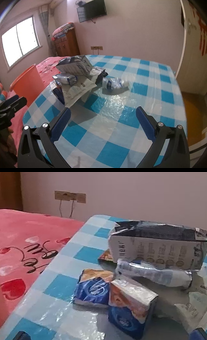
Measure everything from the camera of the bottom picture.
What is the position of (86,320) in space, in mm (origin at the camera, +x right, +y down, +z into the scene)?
(-24, 89, 259)

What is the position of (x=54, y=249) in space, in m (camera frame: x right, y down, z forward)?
(-0.161, -0.023, 0.638)

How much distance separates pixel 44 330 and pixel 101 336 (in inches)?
3.00

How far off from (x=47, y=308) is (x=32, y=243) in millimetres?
454

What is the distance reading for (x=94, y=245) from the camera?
17.21 inches

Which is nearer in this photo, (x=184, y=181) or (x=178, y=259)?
(x=178, y=259)

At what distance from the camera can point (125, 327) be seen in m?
0.24

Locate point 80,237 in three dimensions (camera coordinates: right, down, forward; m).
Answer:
(-0.054, -0.046, 0.469)

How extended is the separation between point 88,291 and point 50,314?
0.221 ft

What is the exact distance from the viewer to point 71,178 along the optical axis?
169.7cm

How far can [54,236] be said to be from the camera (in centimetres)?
71.2

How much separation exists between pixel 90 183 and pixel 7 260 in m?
1.26

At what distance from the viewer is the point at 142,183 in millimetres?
1470

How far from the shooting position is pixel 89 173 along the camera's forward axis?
1.61 m

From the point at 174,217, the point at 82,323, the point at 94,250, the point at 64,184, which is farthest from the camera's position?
the point at 64,184

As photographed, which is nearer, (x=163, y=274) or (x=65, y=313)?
(x=163, y=274)

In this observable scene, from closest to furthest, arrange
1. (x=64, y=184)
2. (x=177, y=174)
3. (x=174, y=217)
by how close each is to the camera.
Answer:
(x=177, y=174), (x=174, y=217), (x=64, y=184)

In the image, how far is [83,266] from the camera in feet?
1.20

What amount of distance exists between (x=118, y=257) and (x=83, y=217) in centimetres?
161.7

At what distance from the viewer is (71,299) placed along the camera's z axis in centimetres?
29.3

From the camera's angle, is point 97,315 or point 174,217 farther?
point 174,217

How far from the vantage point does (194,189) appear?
4.321ft

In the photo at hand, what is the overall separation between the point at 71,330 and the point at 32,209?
204.3 cm
